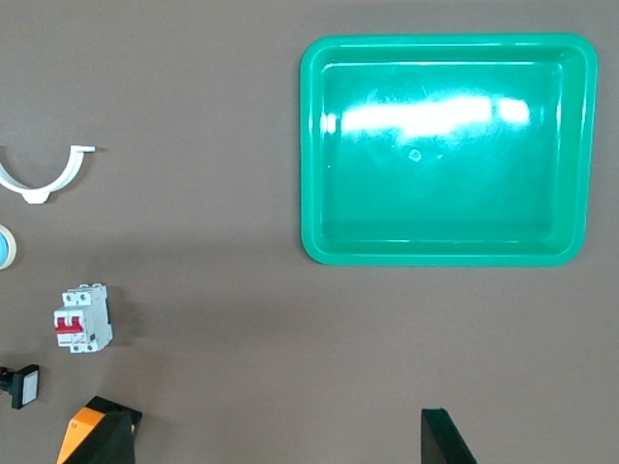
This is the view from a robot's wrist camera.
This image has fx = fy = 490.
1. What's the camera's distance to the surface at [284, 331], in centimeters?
The depth is 63.1 centimeters.
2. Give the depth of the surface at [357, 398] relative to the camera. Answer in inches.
The depth is 25.1 inches.
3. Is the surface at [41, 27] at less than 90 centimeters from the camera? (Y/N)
Y.
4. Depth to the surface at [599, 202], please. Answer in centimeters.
Roughly 59.0 centimeters.
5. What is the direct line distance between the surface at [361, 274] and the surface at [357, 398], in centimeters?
Roughly 16.6 centimeters.
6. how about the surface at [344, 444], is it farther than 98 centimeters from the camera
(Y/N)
N.
